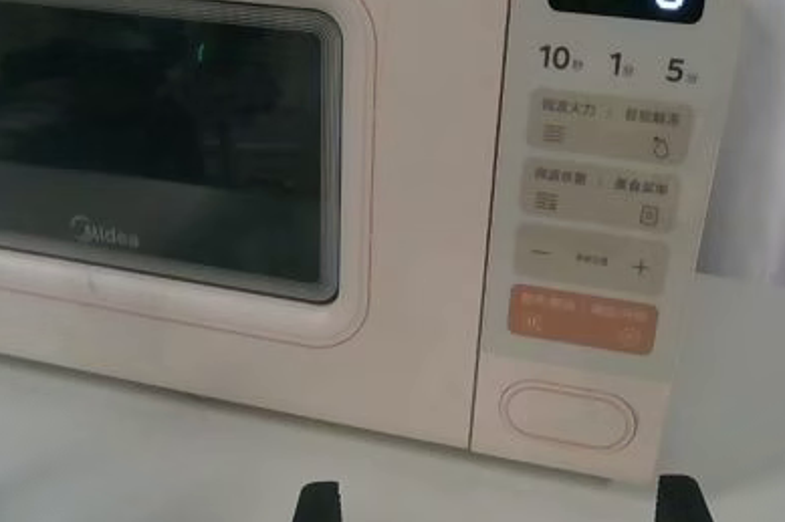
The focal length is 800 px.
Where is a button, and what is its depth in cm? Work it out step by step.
Location: (553, 414)
Edges: (501, 404), (634, 427)
Apparent size = √((634 − 501)² + (427 − 404)²) = 135 px
Real size ≈ 5.6 cm
Distance = focal length × real size / apparent size = 800 × 5.6 / 135 = 33.2 cm
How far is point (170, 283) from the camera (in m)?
0.363
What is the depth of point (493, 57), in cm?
28.8
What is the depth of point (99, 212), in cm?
35.7
